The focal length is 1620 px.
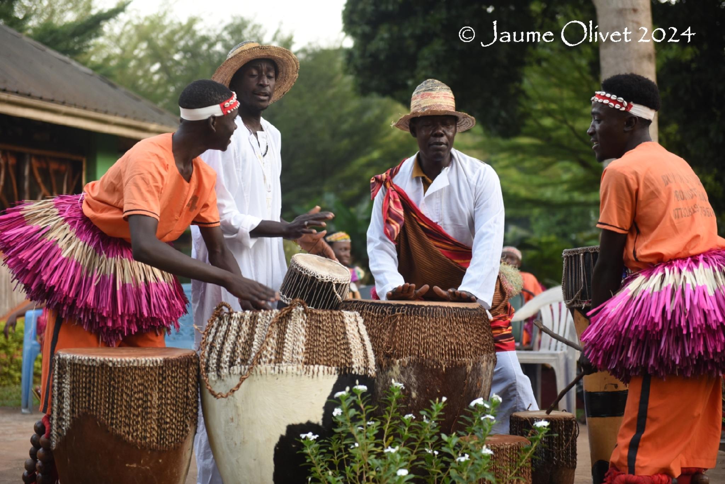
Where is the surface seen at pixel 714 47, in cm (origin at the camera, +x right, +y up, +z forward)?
(463, 255, 2134)

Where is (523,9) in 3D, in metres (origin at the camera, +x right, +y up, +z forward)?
(2.66, 3.84, 26.70)

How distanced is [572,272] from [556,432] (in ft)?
3.47

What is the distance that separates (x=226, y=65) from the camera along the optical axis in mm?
9055

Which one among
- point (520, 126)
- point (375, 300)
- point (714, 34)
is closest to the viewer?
point (375, 300)

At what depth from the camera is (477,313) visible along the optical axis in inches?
298

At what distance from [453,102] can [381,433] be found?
9.16 feet

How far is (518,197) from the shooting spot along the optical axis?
3812cm

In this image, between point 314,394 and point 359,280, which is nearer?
point 314,394

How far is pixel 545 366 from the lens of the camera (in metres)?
18.7

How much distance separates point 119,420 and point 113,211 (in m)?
1.29

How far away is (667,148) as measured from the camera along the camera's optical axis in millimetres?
26469

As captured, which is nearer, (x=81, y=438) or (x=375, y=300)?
(x=81, y=438)

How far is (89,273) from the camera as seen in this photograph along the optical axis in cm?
757

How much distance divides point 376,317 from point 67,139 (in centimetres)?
1616

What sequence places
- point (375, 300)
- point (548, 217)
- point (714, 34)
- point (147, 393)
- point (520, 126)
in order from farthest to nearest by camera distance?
point (548, 217) > point (520, 126) > point (714, 34) > point (375, 300) > point (147, 393)

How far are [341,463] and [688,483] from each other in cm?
156

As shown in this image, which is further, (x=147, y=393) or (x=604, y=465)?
(x=604, y=465)

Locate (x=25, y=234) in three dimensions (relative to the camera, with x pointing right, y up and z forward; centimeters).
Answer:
(-163, 3, 783)

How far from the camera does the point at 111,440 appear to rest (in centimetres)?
659

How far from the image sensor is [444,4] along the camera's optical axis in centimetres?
2573

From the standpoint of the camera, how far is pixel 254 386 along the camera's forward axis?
6.64 metres

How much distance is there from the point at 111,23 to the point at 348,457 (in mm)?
40271
